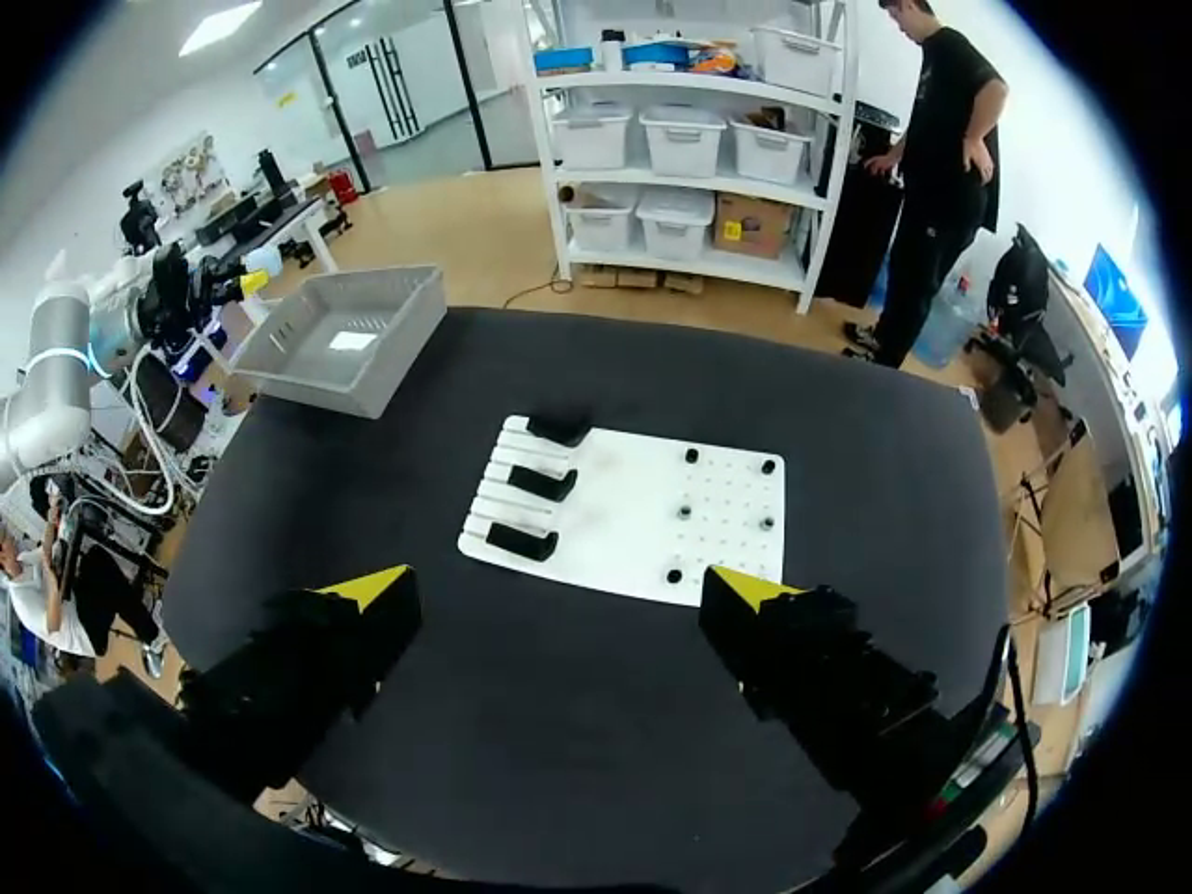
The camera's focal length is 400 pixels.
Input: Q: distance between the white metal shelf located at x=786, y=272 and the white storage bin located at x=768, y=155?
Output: around 22.3 inches
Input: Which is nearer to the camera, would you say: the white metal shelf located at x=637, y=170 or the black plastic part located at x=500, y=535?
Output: the black plastic part
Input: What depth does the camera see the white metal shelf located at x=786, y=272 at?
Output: around 57.0 inches
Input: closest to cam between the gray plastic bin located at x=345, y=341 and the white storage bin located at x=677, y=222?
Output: the gray plastic bin
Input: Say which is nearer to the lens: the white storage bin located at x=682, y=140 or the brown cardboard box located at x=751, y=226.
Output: the white storage bin
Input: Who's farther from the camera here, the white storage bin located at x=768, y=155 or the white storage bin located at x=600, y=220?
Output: the white storage bin located at x=600, y=220
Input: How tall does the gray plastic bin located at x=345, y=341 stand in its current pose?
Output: around 3.1 inches
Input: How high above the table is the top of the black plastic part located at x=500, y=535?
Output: around 1.2 inches
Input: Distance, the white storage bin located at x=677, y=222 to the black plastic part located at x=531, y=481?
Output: around 55.3 inches
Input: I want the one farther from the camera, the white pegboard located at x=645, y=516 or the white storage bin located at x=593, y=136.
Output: the white storage bin
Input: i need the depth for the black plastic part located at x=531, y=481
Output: around 14.0 inches
